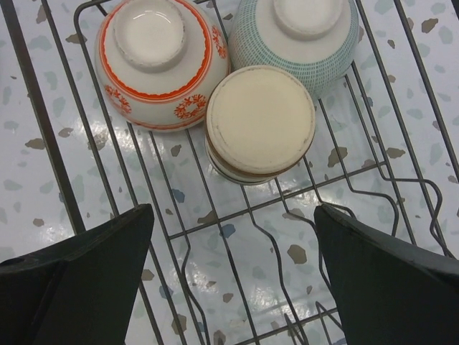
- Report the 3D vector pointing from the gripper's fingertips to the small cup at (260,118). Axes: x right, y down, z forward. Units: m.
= [0.016, -0.051, 0.013]
